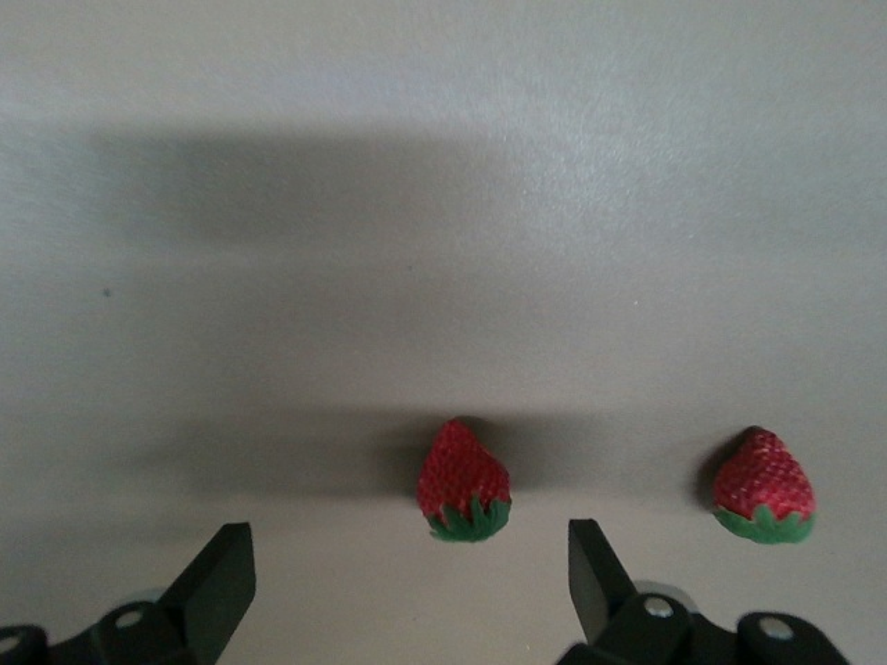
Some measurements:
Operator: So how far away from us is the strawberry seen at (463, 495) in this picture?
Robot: ~16.5 centimeters
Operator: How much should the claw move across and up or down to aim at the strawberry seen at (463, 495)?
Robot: Right 1.6 centimeters, up 1.0 centimeters
